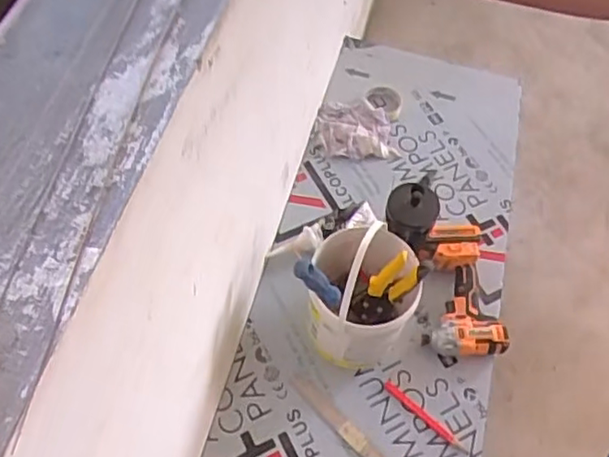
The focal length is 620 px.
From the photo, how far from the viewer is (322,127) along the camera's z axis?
54.41 inches

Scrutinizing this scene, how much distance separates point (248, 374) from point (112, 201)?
0.682 meters

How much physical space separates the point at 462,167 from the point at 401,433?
581mm

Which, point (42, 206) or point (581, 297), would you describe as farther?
point (581, 297)

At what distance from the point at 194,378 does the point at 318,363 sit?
1.108 feet

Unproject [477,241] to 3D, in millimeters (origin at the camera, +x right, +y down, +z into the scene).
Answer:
(330, 26, 1188)

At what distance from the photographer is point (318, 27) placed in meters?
0.942

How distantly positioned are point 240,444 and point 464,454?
36.5 centimetres

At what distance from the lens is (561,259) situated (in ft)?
5.091

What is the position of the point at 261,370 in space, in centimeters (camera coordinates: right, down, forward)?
(-7.5, 24.8, 109.1)

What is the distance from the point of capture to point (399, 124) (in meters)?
1.398

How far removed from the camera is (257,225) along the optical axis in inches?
39.91

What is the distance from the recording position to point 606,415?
1.435 meters

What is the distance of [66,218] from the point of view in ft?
1.491

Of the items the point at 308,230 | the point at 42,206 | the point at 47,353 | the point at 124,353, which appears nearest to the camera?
the point at 47,353

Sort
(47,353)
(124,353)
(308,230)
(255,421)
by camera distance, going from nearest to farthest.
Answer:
1. (47,353)
2. (124,353)
3. (255,421)
4. (308,230)

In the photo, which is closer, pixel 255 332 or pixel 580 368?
pixel 255 332

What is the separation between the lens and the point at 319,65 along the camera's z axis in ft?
3.370

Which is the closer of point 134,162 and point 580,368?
point 134,162

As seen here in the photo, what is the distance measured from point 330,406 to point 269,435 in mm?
112

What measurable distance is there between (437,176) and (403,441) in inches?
22.00

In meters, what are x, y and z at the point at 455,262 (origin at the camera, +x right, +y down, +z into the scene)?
(0.277, 0.062, 1.147)

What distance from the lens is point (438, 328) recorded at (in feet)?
3.591
